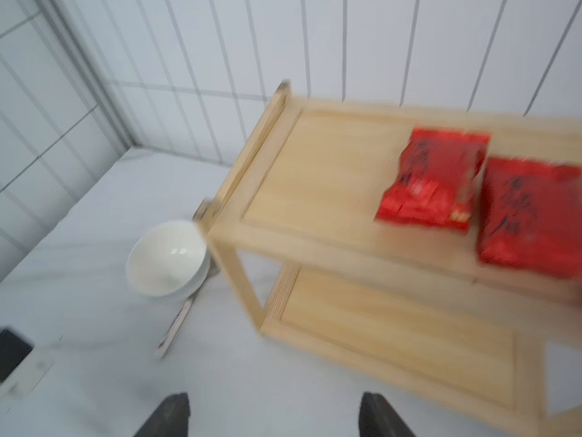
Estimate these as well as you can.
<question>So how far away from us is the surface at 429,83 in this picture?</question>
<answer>about 39.5 centimetres</answer>
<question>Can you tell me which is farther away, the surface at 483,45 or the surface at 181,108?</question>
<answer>the surface at 181,108</answer>
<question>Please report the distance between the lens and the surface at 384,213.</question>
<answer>about 21.8 centimetres</answer>
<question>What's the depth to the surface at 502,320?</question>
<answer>about 17.6 centimetres</answer>
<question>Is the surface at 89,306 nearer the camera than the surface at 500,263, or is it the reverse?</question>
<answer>the surface at 500,263</answer>
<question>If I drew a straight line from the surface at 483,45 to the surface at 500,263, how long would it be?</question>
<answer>about 26.6 centimetres</answer>
